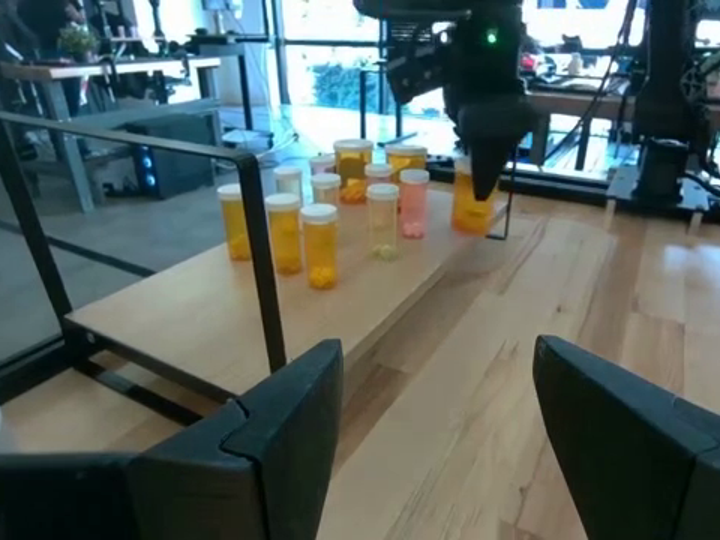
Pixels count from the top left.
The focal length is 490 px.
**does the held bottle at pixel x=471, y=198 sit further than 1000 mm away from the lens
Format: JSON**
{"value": false}

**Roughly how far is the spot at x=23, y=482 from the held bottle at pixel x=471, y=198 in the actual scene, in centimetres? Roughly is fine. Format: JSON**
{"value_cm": 46}

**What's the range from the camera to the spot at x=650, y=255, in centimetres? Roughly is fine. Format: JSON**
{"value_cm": 52}

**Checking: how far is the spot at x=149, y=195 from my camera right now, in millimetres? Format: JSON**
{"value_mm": 3537}

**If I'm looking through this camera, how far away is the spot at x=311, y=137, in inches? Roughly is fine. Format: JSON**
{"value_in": 156}

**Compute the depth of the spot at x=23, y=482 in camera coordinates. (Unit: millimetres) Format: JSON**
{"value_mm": 37}

